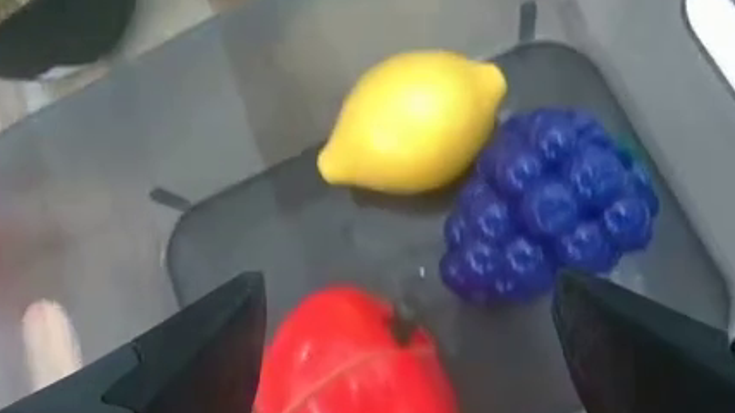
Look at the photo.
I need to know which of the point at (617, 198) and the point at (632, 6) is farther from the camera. the point at (632, 6)
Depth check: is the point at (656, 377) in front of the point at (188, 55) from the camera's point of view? yep
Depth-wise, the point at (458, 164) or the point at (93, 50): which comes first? the point at (458, 164)
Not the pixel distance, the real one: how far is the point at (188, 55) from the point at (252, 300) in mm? 174 mm
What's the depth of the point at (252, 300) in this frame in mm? 92 mm
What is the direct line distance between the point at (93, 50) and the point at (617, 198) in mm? 205 mm
